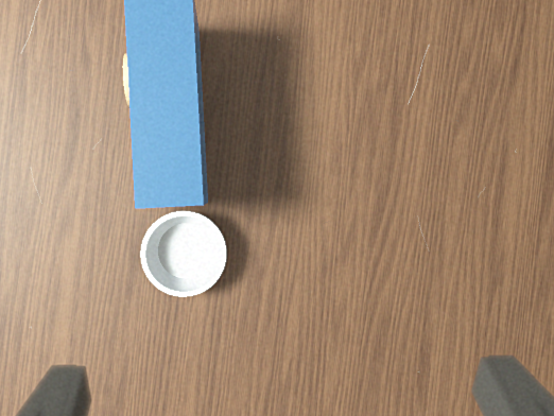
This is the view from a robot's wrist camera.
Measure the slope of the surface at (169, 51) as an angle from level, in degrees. 0 deg
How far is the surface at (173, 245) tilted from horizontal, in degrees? 0 deg
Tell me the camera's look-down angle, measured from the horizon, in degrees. 84 deg
